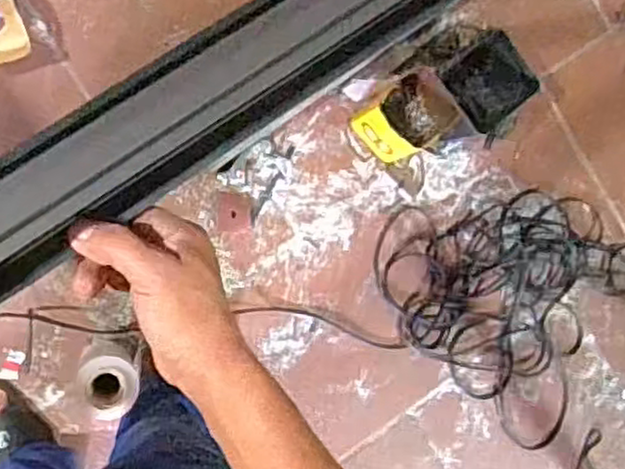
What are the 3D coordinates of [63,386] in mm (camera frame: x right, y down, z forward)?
(-443, 270, 1234)

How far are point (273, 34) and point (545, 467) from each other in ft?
4.29

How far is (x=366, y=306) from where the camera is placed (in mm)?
1402

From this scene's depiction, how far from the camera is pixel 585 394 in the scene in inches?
59.83

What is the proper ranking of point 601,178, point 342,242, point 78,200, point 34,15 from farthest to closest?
point 601,178
point 342,242
point 34,15
point 78,200

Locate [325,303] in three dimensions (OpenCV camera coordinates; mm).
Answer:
(24, 132, 1378)

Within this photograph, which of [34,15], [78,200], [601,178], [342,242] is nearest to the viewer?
[78,200]

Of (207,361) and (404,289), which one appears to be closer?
(207,361)

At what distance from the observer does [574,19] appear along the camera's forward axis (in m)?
1.51

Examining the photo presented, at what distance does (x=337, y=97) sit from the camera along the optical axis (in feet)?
4.53

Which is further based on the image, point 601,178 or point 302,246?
point 601,178

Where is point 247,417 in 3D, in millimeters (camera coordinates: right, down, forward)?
(-37, 105, 408)

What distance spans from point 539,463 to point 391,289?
46.8cm

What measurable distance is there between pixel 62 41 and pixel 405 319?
0.83 m

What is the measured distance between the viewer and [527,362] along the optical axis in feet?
4.85

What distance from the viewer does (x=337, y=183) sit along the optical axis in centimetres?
138.3

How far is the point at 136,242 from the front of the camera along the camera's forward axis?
417 mm

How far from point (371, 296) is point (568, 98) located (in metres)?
0.58

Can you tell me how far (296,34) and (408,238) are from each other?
3.332ft

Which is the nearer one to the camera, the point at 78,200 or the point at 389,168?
the point at 78,200

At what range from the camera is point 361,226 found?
1399 mm

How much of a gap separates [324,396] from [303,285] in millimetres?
217

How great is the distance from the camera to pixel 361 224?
1398 millimetres
